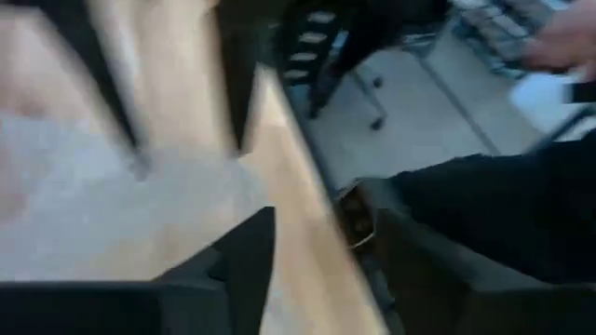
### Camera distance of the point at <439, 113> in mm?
1940 millimeters

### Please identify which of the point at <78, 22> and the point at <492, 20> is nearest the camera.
the point at <78, 22>

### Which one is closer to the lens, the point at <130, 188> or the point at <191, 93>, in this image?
the point at <130, 188>

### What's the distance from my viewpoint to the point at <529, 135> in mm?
2064 millimeters

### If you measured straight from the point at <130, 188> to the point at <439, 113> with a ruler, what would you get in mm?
2031 millimeters

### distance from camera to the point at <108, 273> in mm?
192 millimeters

